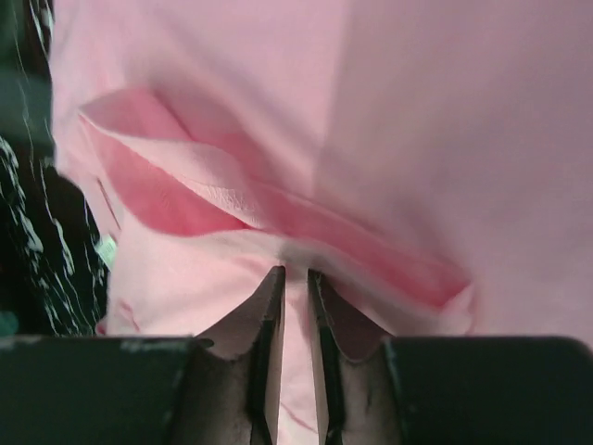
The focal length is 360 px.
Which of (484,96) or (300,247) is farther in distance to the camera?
(300,247)

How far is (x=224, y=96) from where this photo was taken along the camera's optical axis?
140 mm

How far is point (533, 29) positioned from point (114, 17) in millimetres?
157

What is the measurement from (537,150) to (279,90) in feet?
0.268

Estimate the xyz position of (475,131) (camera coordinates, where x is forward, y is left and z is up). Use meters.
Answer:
(0.100, -0.049, 0.026)

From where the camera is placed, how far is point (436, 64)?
9.8 centimetres

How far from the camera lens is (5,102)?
23.6 centimetres

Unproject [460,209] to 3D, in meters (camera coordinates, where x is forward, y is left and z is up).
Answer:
(0.111, -0.049, 0.005)

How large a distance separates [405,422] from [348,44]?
105mm

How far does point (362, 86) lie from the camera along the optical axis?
11.1cm

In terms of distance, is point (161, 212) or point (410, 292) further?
point (161, 212)

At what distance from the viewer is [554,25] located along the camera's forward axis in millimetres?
83

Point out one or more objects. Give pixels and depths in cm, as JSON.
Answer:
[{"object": "pink cloth", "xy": [418, 120], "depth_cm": 10.7}]

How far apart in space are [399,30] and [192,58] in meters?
0.082

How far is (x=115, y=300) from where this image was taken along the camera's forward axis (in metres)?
0.255

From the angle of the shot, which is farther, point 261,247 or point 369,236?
point 261,247

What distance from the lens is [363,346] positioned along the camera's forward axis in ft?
0.234

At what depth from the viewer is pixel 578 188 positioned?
93mm
